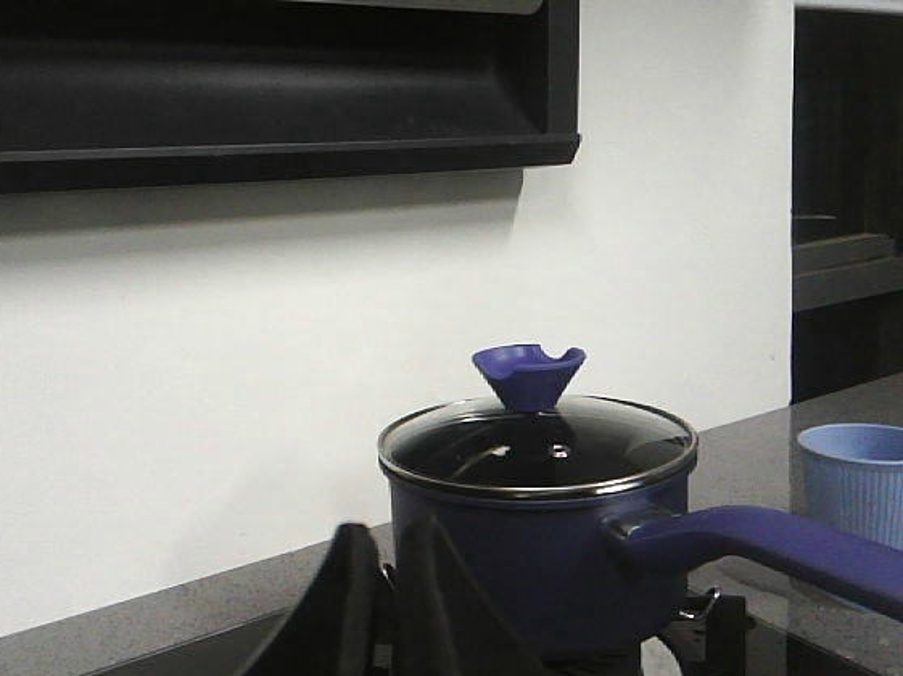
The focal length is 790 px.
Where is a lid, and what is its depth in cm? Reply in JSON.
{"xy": [586, 446], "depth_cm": 40.0}
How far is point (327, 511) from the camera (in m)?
0.68
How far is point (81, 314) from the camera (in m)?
0.57
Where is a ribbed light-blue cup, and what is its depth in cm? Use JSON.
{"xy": [836, 506], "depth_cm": 50.5}
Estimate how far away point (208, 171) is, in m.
0.52
